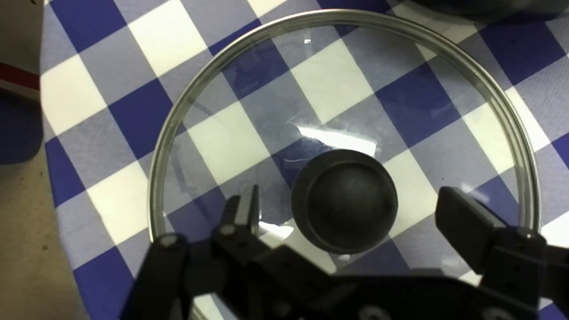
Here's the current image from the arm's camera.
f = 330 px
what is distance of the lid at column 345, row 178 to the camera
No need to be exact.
about 17 cm
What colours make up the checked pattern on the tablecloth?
The tablecloth is checked in blue and white, with paler greyish-blue squares between.
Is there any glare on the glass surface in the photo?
Yes, there is a bright white reflection on the glass.
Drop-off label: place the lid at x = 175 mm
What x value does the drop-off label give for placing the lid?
The label gives an x value of 175 mm.
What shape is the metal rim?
Round, like a ring
